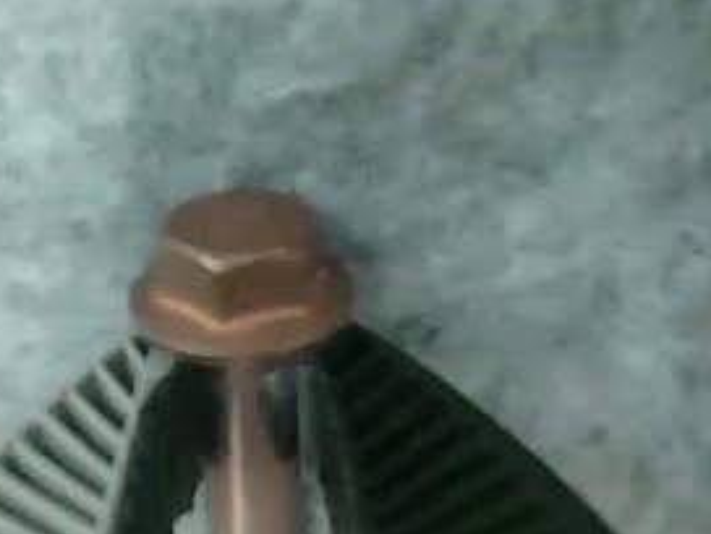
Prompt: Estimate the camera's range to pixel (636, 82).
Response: 11.0 centimeters

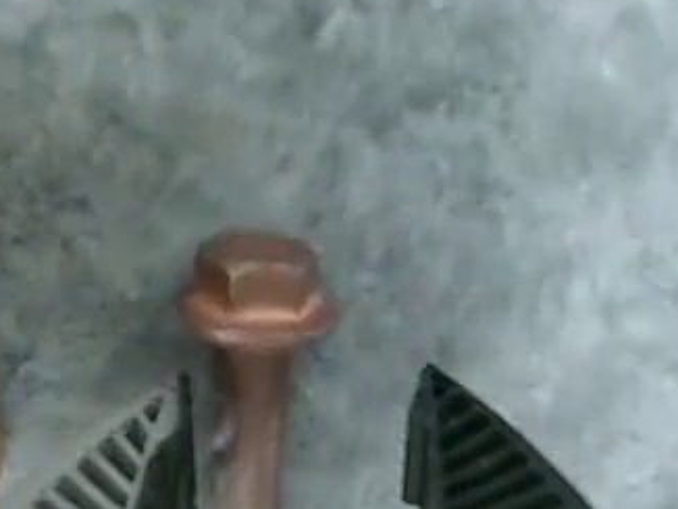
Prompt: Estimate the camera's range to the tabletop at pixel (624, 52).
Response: 11.6 centimeters

